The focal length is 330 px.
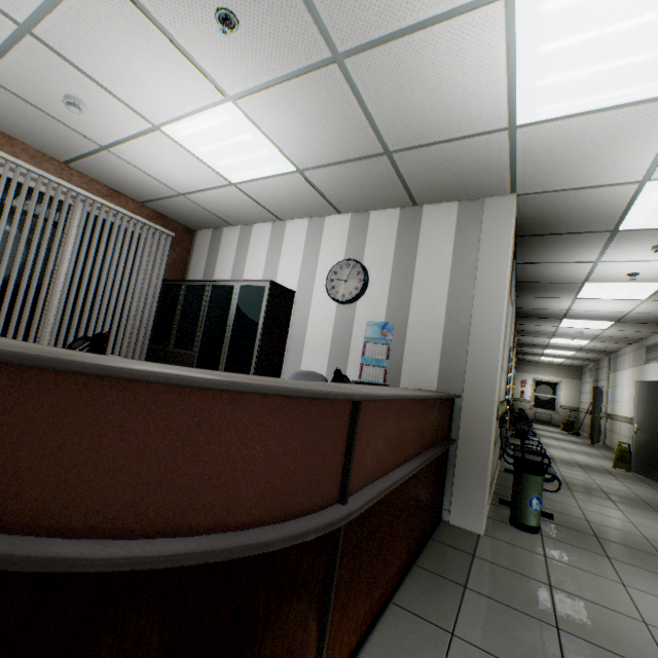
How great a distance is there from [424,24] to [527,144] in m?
1.33

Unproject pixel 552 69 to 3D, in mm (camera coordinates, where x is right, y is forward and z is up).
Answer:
(1377, 2025, 1598)

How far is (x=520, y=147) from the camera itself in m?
2.70

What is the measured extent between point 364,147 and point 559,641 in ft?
12.1

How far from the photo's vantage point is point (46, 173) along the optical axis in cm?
396

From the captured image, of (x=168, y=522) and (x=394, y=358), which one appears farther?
(x=394, y=358)

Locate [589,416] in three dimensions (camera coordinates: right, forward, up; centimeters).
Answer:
(1140, 1439, -384)

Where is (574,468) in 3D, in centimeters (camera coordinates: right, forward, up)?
(507, 681, -288)

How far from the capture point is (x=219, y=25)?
1.99m

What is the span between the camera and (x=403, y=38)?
1.98 meters

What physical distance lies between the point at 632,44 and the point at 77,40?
3.56 metres

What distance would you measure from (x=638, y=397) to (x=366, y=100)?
350 inches

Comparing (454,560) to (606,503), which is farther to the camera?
(606,503)

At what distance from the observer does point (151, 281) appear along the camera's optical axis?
521 centimetres

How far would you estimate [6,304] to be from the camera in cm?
374

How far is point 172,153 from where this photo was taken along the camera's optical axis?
11.8 feet

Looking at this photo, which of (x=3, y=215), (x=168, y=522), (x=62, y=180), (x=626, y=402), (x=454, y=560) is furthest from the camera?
(x=626, y=402)

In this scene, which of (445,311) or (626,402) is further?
(626,402)

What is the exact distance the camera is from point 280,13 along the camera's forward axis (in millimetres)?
1954

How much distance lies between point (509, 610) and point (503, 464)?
186 inches

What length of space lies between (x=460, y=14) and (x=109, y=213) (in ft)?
15.4

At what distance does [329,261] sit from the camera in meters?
4.36

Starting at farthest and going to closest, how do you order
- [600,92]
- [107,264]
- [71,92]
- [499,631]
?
[107,264], [71,92], [600,92], [499,631]
